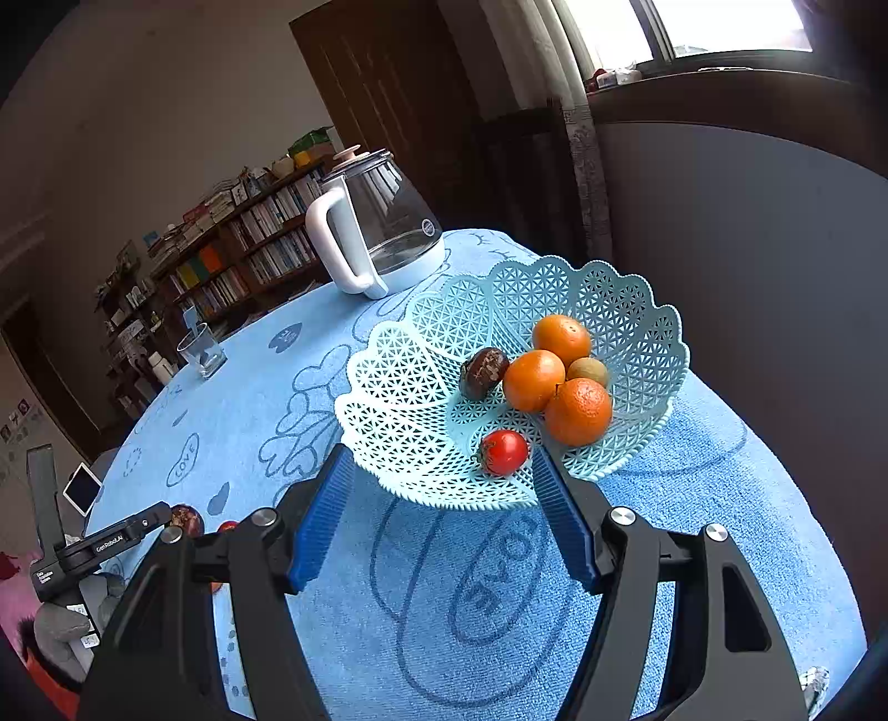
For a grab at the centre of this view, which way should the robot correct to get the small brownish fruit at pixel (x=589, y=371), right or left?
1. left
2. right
2

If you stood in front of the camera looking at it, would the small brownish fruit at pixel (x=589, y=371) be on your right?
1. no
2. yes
1

